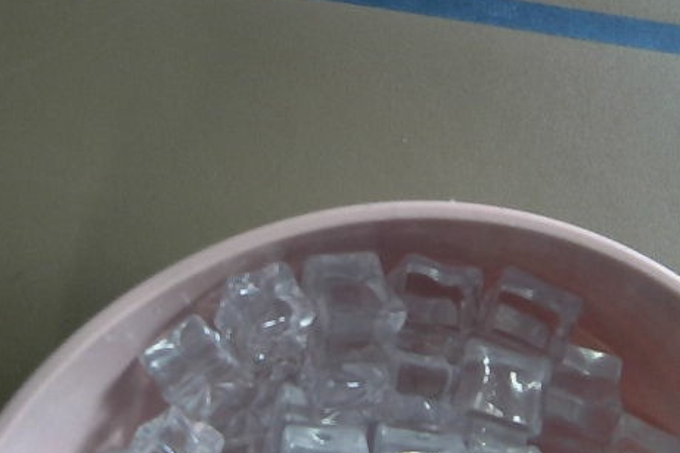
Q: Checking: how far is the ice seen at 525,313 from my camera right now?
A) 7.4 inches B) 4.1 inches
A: A
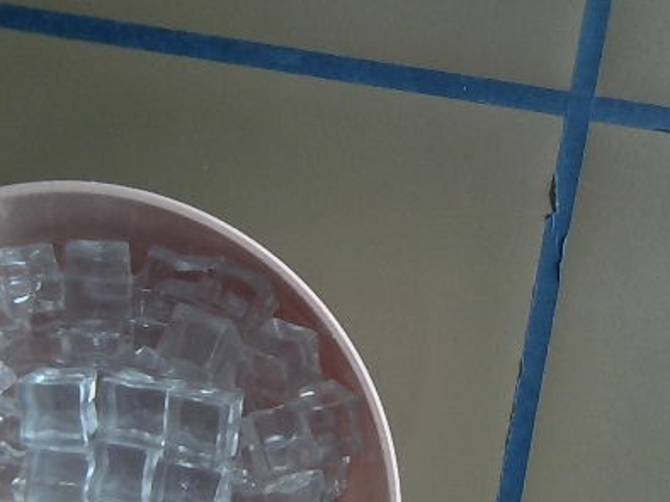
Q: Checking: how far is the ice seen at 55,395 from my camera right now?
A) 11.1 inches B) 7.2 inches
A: A
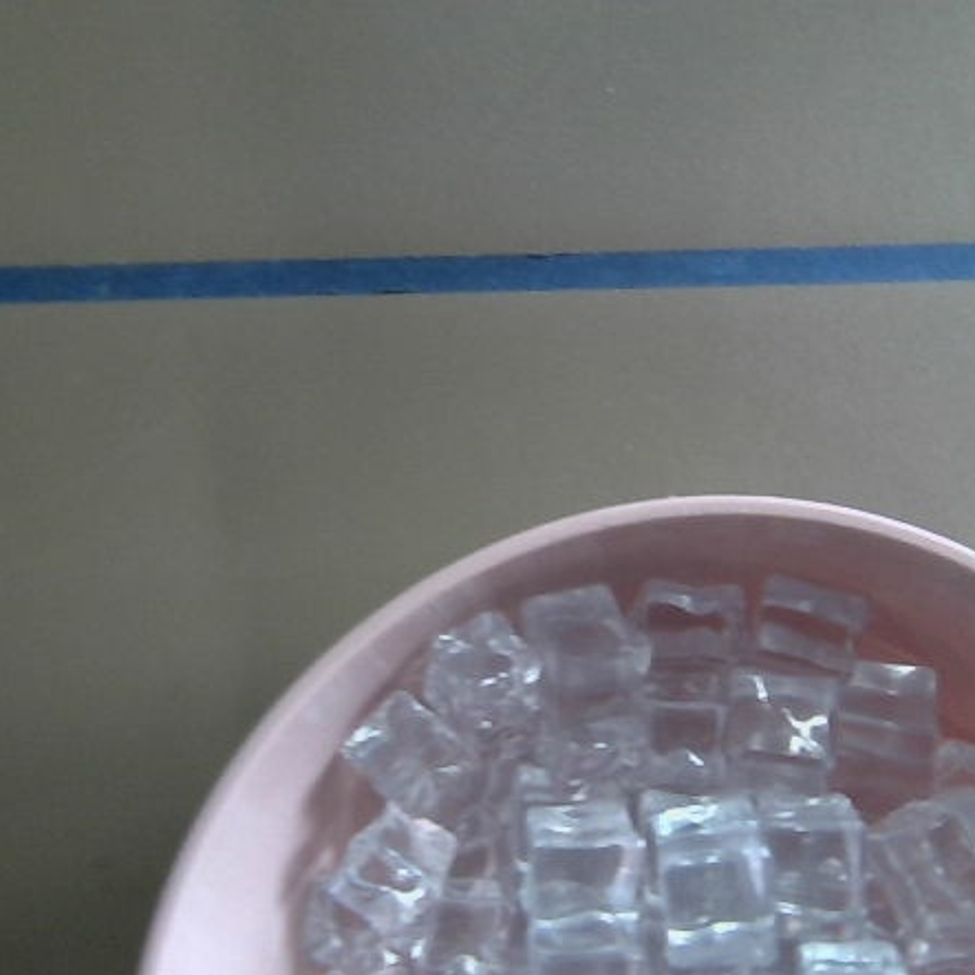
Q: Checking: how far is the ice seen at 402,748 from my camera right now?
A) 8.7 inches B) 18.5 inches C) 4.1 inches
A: A
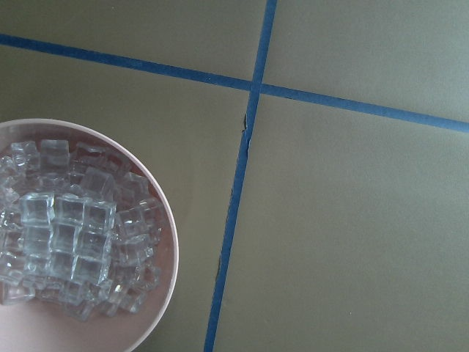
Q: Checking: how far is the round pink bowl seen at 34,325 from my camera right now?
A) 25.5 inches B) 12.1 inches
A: B
